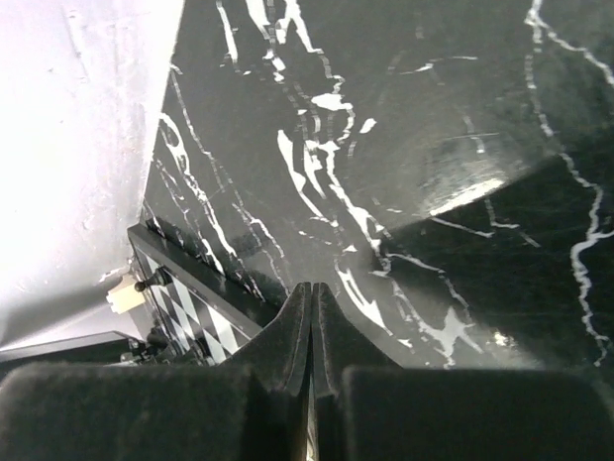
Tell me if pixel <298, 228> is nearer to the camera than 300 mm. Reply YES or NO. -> YES
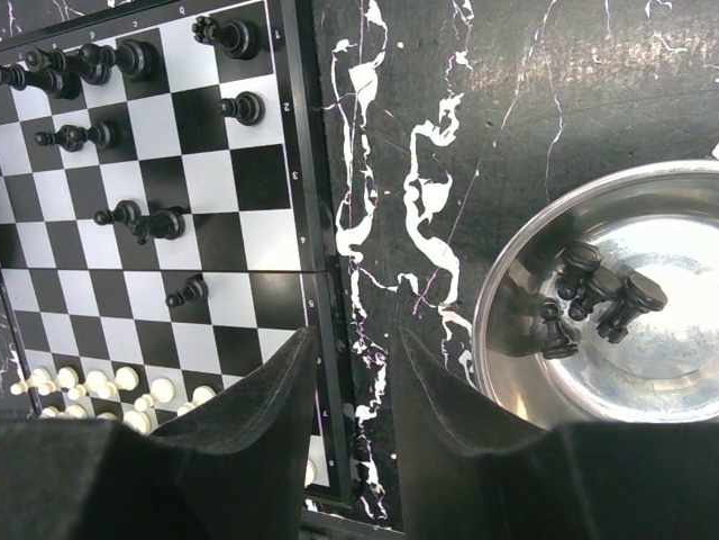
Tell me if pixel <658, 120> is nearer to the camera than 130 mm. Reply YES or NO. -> NO
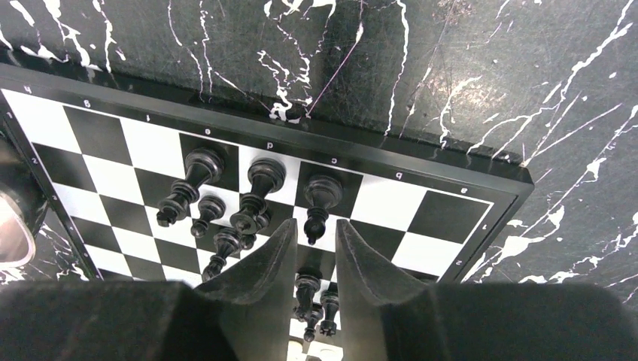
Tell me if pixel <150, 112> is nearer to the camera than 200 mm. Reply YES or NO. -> YES
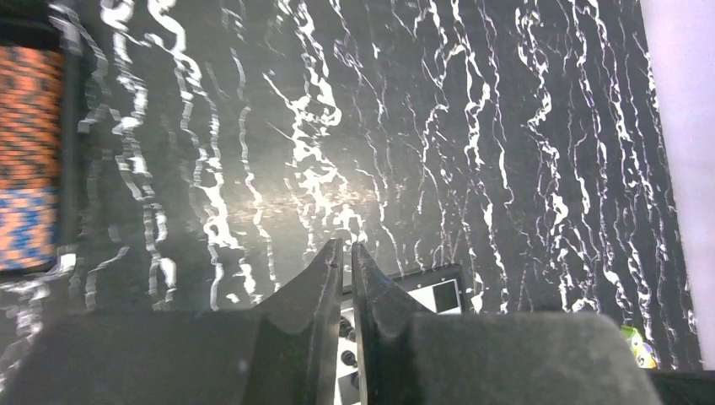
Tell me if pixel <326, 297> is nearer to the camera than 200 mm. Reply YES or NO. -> YES
